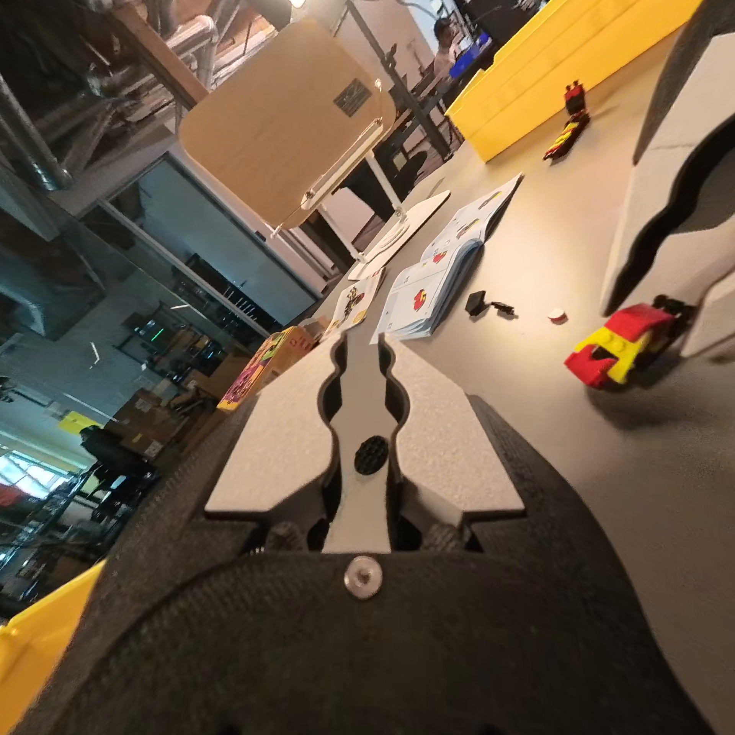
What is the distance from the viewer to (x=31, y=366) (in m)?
4.13

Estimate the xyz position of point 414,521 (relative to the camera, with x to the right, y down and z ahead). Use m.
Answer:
(0.012, 0.038, 0.076)

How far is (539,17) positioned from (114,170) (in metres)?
4.21

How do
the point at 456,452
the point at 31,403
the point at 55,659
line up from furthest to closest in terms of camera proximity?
1. the point at 31,403
2. the point at 55,659
3. the point at 456,452

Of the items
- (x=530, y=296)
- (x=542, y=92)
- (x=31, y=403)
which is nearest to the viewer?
(x=530, y=296)

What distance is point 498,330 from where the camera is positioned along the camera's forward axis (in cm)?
22.9

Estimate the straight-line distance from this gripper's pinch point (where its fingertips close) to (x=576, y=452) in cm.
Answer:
10.9

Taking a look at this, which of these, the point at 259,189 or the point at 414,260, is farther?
the point at 259,189

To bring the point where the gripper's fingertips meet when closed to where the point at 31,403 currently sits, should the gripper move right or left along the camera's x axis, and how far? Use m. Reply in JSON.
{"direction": "left", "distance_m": 4.648}

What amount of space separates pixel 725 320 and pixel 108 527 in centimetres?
516.0

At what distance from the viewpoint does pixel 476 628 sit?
4.5 cm

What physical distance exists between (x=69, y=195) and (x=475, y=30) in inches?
174.56

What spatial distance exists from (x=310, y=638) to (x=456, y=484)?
0.131 feet

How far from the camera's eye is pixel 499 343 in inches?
8.60

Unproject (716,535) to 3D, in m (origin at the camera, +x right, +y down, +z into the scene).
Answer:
(0.108, 0.052, 0.096)

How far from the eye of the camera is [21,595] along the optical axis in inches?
110.61

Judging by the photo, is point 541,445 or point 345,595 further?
point 541,445

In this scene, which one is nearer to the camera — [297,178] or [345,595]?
[345,595]

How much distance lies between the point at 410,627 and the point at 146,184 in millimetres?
5098

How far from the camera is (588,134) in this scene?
0.33m

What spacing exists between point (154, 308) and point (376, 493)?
210.62 inches

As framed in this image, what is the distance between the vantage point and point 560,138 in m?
0.35

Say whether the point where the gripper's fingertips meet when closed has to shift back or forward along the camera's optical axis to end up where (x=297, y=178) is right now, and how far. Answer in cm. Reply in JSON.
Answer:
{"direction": "forward", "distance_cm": 37.1}

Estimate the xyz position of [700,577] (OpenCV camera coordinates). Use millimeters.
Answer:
(100, 63, 93)

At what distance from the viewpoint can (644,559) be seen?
0.339ft

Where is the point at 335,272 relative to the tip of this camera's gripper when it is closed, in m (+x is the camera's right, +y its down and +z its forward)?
(-0.522, -1.518, 4.817)

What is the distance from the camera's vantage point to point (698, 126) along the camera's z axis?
0.374 feet
